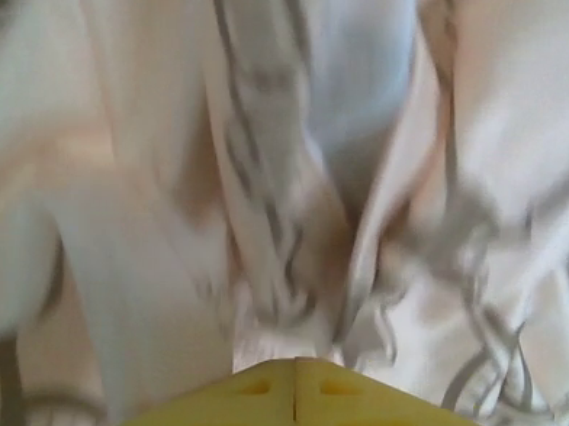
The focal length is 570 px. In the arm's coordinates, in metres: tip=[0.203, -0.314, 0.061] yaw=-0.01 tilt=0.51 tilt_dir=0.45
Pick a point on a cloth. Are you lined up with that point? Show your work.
Cloth: pixel (315, 93)
Where the gripper would land: (246, 339)
Gap right in the picture: about 0.011 m
Gap up in the picture: about 0.047 m
Picture right, in the arm's axes = (cos(yaw), sin(yaw)) = (cos(-0.01), sin(-0.01)) = (1.000, -0.010)
Picture up, in the arm's axes = (-sin(yaw), cos(yaw)) = (0.010, 1.000)
Move = gap right * picture right + gap up * picture up = 0.011 * (1.000, -0.010) + 0.047 * (0.010, 1.000) = (0.011, 0.047) m
Goal = tip + move = (0.203, -0.314) + (0.011, 0.047) = (0.214, -0.267) m
Distance to move = sqrt(0.011^2 + 0.047^2) = 0.048 m
Lined up (within 0.02 m)? 0.048 >= 0.02, so no
